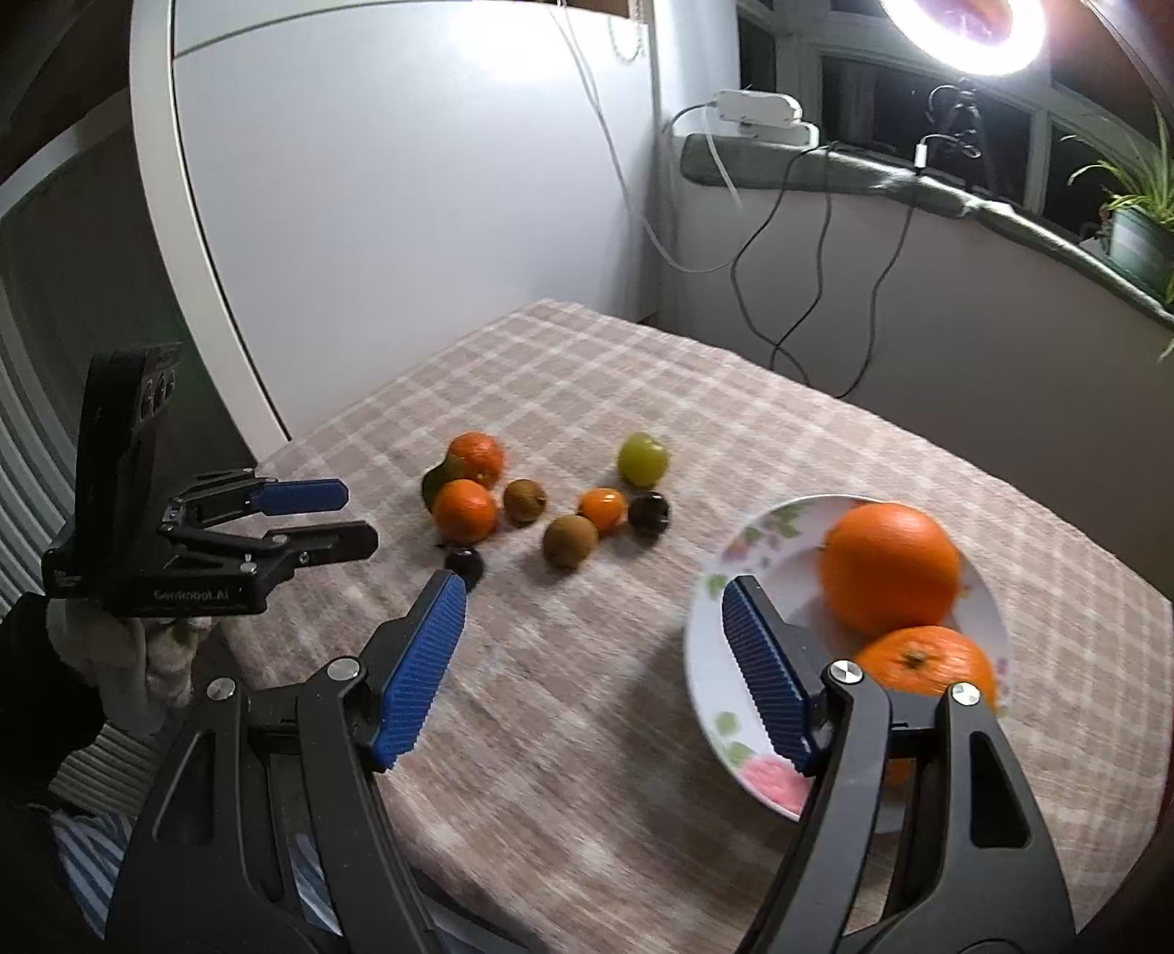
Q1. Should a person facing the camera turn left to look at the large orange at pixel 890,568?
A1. Yes.

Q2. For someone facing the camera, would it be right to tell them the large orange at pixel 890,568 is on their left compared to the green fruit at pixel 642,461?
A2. Yes.

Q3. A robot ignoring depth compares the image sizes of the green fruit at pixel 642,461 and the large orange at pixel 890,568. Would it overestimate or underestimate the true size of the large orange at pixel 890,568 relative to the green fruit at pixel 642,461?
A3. Overestimate.

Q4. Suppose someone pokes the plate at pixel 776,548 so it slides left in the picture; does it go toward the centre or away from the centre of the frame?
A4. Toward the centre.

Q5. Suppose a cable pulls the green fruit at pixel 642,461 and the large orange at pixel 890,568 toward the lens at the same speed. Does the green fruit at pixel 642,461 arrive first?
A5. No.

